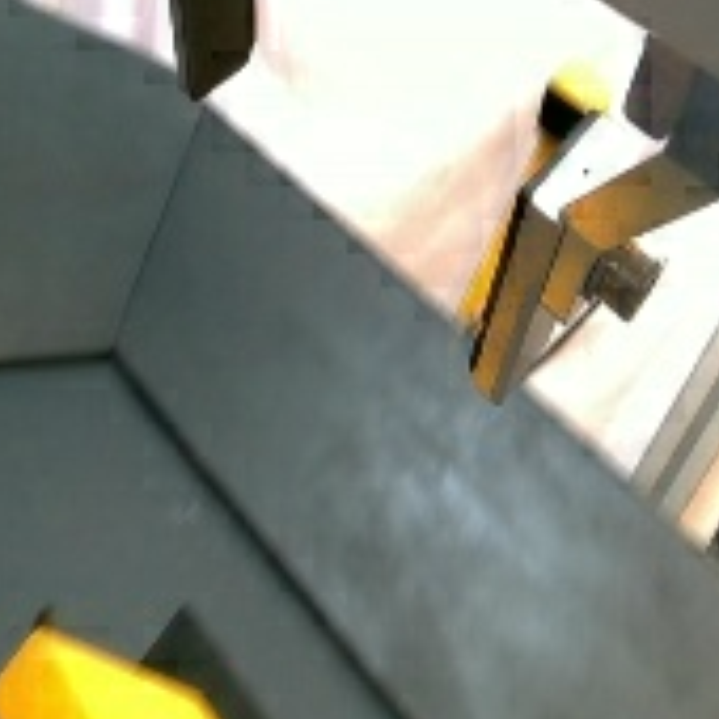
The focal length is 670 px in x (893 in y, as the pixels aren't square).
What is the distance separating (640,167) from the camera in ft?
0.31

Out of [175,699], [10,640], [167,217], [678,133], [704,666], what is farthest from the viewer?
[167,217]

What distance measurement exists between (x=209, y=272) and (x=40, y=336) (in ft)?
0.48

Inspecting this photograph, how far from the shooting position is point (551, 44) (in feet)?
1.90

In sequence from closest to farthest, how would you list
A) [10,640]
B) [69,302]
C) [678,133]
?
[678,133] → [10,640] → [69,302]

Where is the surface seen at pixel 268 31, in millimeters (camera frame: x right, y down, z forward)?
(-100, -272, 715)

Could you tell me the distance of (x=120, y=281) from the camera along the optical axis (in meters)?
0.53

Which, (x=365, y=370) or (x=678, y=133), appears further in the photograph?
(x=365, y=370)

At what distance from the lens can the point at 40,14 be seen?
0.48 meters

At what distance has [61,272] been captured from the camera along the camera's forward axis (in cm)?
48.1

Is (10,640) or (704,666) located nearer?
(10,640)

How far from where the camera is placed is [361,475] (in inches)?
19.06

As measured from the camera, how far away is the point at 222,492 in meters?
0.48

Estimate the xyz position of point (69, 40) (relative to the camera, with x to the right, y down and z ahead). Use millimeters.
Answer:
(-230, -190, 499)

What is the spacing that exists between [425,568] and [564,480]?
11.4cm

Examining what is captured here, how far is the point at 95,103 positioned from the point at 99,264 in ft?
0.33

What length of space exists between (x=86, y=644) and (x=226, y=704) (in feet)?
0.26

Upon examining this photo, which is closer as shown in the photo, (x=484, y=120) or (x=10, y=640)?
(x=10, y=640)

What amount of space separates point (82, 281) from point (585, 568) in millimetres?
399

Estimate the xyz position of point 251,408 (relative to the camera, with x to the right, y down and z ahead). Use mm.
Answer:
(-83, 28, 504)

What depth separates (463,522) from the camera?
18.60 inches

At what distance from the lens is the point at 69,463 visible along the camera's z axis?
0.42m

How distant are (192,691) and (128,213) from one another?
333 millimetres
